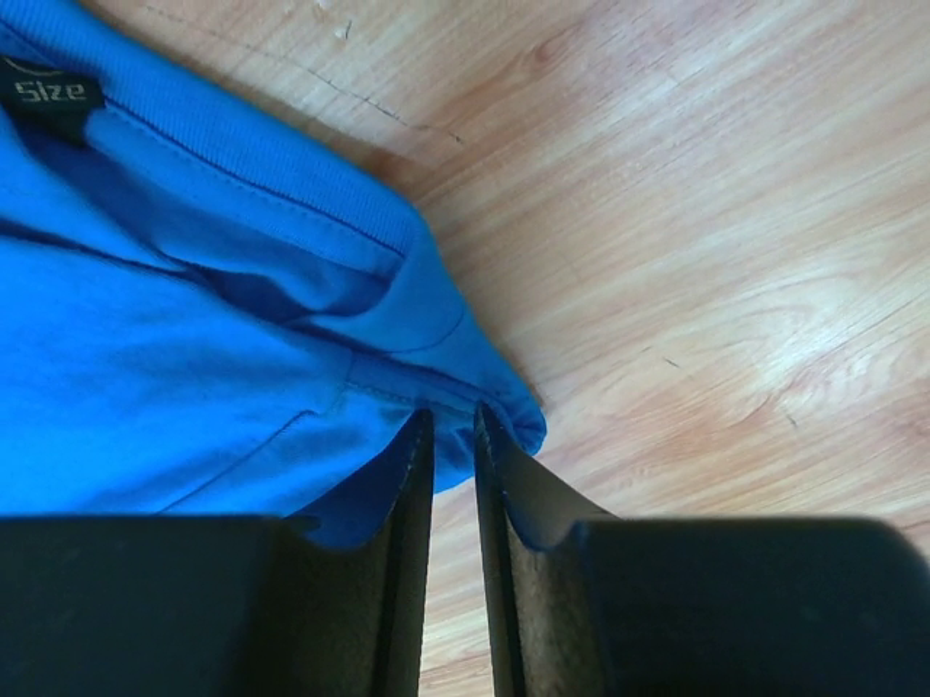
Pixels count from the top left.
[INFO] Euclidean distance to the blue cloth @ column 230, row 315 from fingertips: 6.1 centimeters
